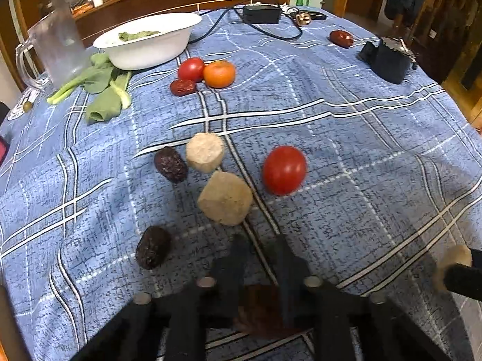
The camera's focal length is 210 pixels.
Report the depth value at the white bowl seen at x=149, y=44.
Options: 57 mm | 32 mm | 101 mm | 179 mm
179 mm
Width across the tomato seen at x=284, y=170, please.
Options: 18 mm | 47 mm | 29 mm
29 mm
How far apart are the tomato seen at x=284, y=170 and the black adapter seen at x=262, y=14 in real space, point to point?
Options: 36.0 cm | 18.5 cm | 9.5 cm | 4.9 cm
36.0 cm
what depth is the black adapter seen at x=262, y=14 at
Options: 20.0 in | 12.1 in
12.1 in
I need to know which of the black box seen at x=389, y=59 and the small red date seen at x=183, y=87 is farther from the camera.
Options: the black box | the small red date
the black box
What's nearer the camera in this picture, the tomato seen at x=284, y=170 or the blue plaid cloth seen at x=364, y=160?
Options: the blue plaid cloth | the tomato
the tomato
